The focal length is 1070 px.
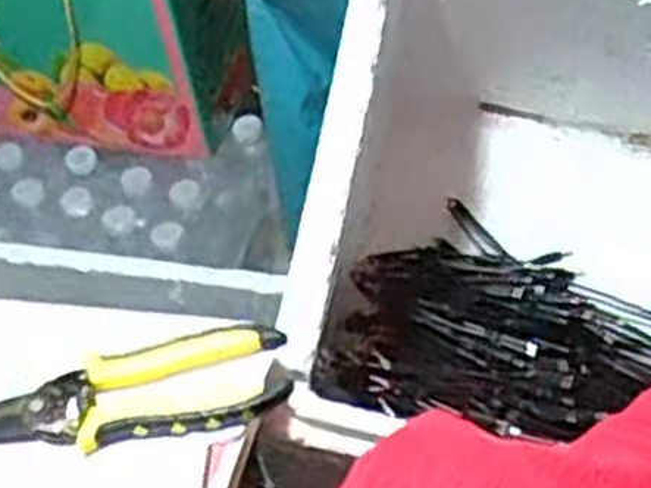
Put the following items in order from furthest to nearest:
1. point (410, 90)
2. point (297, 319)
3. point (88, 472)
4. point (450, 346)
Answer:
point (410, 90) → point (450, 346) → point (297, 319) → point (88, 472)

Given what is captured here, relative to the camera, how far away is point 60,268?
1057mm

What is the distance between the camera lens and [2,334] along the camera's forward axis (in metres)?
0.606

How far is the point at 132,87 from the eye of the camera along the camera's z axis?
1.101 metres

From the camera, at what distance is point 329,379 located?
69.6cm

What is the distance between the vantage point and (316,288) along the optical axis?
610mm

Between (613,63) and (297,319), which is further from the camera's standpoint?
(613,63)

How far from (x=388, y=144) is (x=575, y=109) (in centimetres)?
15.0

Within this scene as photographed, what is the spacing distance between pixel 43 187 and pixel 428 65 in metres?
0.487

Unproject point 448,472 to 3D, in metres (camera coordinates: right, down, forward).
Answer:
(0.033, 0.060, 0.286)

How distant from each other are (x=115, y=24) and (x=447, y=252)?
1.425 ft

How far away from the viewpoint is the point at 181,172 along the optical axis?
116.8 centimetres

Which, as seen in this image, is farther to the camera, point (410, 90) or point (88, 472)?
point (410, 90)

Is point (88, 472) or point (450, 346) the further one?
point (450, 346)

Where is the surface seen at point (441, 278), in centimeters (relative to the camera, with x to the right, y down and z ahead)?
(8.3, 2.4, 75.6)

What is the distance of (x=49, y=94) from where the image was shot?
1128 millimetres

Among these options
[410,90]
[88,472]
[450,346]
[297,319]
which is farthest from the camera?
[410,90]

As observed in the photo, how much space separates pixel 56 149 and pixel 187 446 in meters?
0.711

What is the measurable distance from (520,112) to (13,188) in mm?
555

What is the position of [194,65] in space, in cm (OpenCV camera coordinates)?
(-12.7, -17.6, 106.4)

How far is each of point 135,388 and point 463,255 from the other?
314 mm

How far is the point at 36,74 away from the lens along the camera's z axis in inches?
43.77

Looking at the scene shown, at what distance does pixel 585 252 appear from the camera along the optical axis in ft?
2.735
